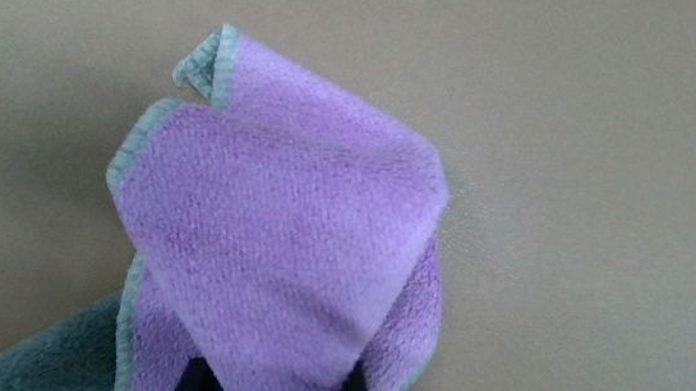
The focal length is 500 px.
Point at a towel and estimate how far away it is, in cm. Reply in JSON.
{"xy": [279, 207], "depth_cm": 12.3}
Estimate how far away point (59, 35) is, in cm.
15.0
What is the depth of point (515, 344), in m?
0.17
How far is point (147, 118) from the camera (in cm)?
12.7
